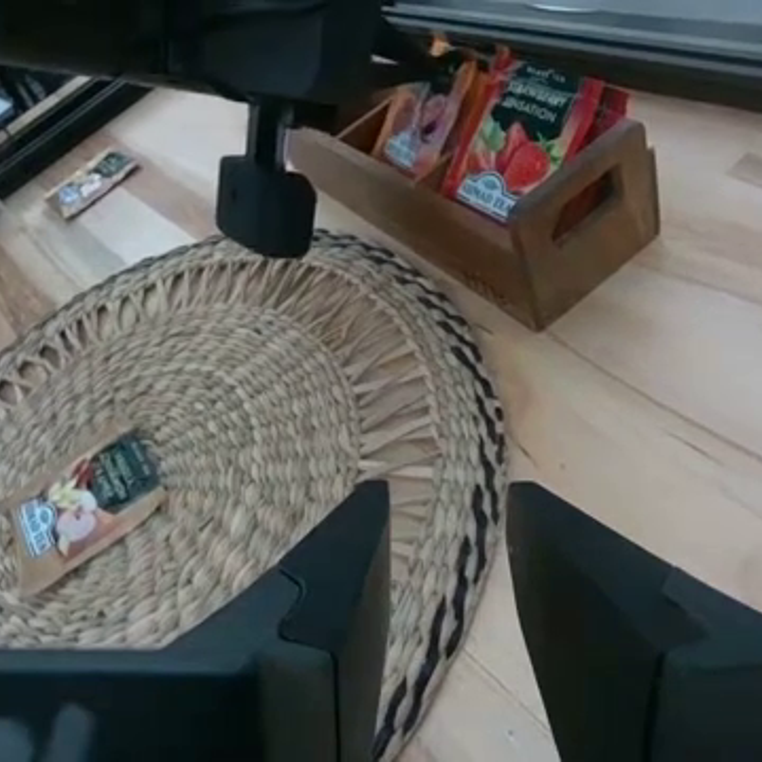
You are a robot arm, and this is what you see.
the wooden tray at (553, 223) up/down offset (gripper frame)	up by 1.9 cm
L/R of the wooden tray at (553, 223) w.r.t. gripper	right
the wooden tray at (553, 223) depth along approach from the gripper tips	18.5 cm
